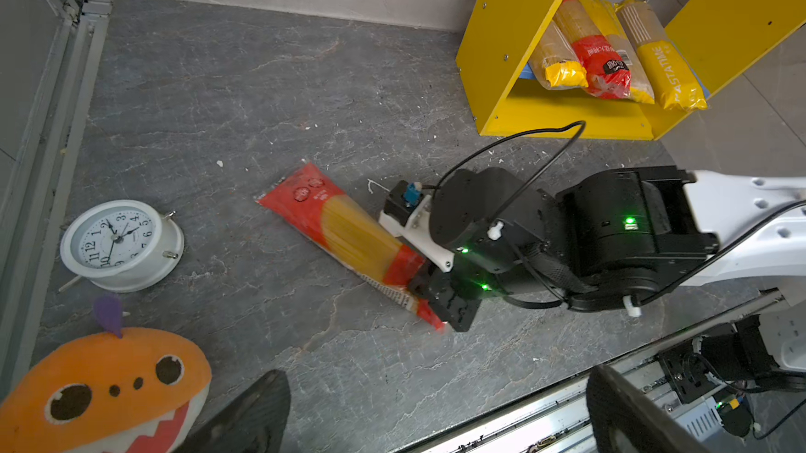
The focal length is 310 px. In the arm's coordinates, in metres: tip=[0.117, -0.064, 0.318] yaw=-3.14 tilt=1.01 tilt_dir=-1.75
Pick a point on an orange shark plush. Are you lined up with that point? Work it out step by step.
Orange shark plush: at (104, 380)
Where the gripper would land if lowered vertically: (363, 399)
Error right in the image ≈ -0.198 m
Error up in the image ≈ 0.011 m
Image right, in the arm's axes = (cos(yaw), sin(yaw)) = (cos(-3.14), sin(-3.14)) = (-1.000, -0.002)
Image up, in the arm's axes = (-sin(yaw), cos(yaw)) = (0.002, -1.000)
Move = error right * image right + error up * image up = -0.198 * (-1.000, -0.002) + 0.011 * (0.002, -1.000) = (0.198, -0.011) m
Target = tip + move = (0.117, -0.064) + (0.198, -0.011) = (0.315, -0.075) m
Length of the move = sqrt(0.198^2 + (-0.011)^2) = 0.198 m
Lined up (within 0.02 m)? 0.198 >= 0.02, so no
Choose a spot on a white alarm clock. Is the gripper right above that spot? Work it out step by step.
White alarm clock: at (122, 243)
Where the gripper would land if lowered vertically: (363, 399)
Error right in the image ≈ -0.265 m
Error up in the image ≈ 0.133 m
Image right, in the arm's axes = (cos(yaw), sin(yaw)) = (cos(-3.14), sin(-3.14)) = (-1.000, -0.002)
Image up, in the arm's axes = (-sin(yaw), cos(yaw)) = (0.002, -1.000)
Move = error right * image right + error up * image up = -0.265 * (-1.000, -0.002) + 0.133 * (0.002, -1.000) = (0.265, -0.132) m
Target = tip + move = (0.117, -0.064) + (0.265, -0.132) = (0.382, -0.196) m
Length of the move = sqrt(0.265^2 + (-0.132)^2) = 0.296 m
Lined up (within 0.02 m)? 0.296 >= 0.02, so no
